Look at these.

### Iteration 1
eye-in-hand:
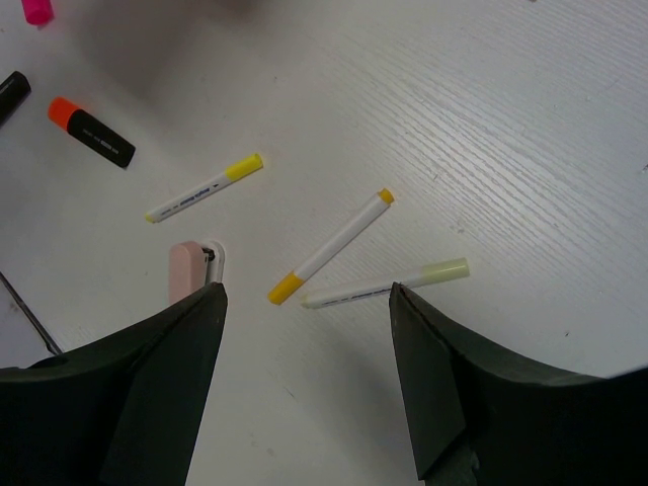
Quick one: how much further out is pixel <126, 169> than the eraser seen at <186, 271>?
7 centimeters
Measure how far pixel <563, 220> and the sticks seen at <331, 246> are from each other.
15 centimeters

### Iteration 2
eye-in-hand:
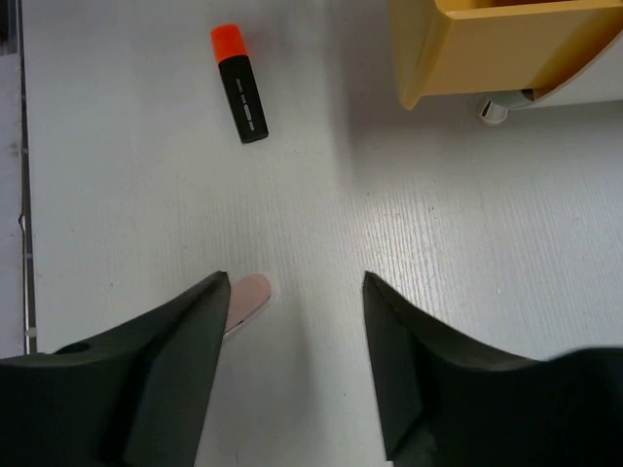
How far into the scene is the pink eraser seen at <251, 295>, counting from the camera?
27 centimeters
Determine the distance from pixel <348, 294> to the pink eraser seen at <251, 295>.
8 centimeters

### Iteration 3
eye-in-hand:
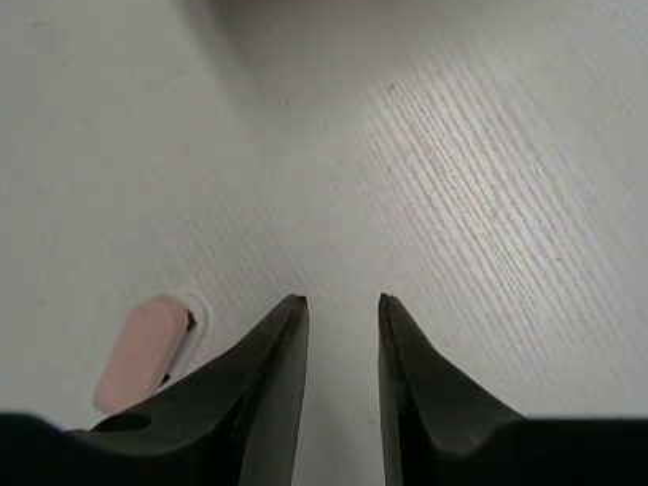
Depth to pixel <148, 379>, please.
28 centimeters
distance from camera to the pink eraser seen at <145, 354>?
28 centimeters

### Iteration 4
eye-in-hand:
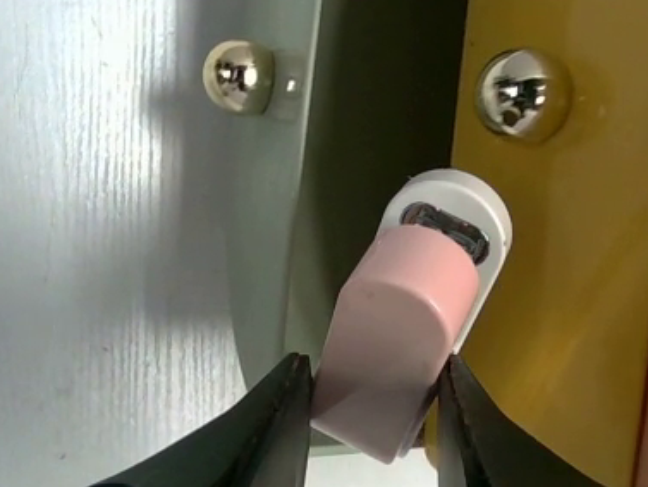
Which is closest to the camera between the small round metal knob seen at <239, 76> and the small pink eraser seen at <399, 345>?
The small pink eraser
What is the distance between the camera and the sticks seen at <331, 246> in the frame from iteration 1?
30 centimeters
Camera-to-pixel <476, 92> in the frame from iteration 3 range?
30 centimeters
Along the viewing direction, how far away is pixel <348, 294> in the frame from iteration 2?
31 centimeters
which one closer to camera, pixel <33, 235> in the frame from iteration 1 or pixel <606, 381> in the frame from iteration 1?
Pixel <606, 381> in the frame from iteration 1
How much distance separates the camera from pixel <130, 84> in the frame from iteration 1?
37 centimeters
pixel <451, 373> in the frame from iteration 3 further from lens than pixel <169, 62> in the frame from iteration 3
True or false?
False
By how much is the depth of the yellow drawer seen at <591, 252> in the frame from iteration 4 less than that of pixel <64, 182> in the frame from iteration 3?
18 centimeters
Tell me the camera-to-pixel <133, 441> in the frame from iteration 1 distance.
8 centimeters
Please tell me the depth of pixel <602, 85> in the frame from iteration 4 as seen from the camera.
15 centimeters
